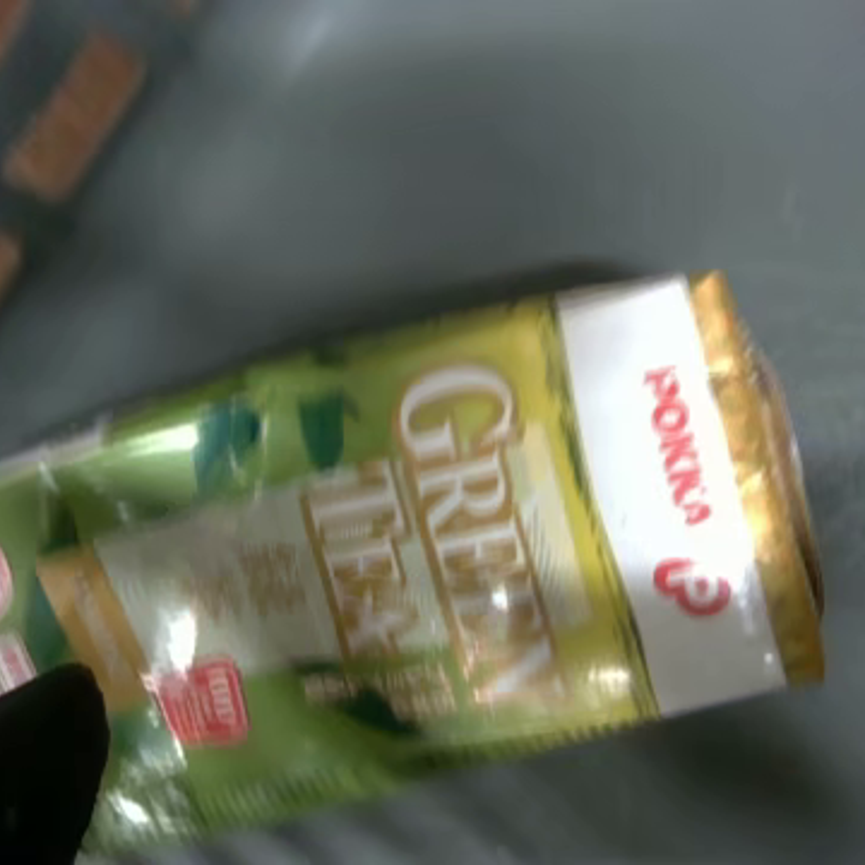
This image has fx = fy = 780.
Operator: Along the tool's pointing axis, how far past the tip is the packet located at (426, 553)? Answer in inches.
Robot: 0.7
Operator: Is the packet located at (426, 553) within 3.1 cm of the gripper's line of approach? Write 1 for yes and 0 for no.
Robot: 1
